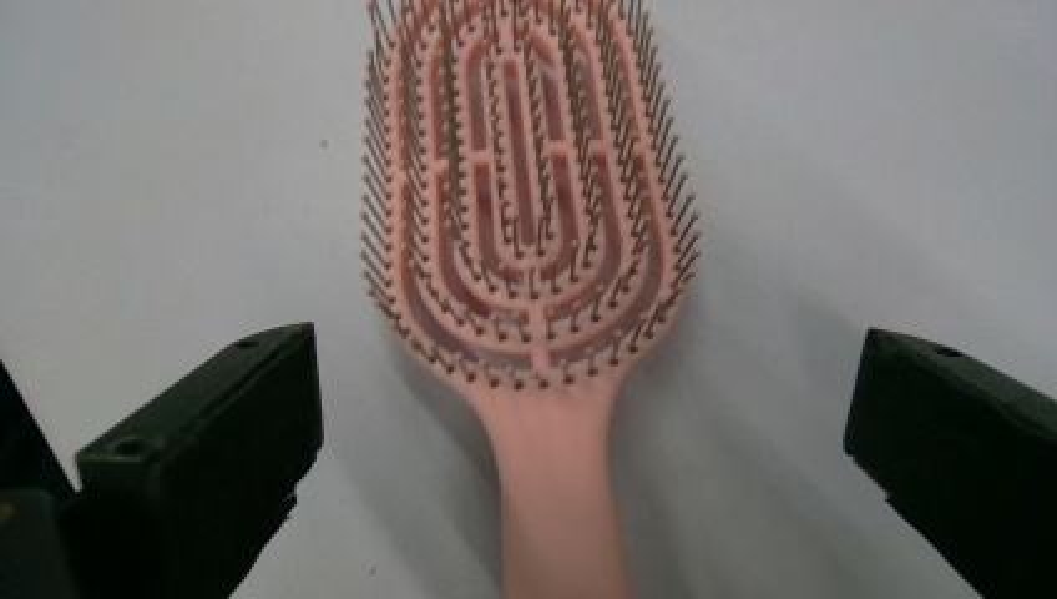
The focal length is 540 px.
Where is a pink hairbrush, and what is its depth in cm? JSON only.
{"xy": [529, 255], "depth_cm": 11.6}
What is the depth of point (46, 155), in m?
0.15
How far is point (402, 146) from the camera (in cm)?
13.4
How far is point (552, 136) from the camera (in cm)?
13.3
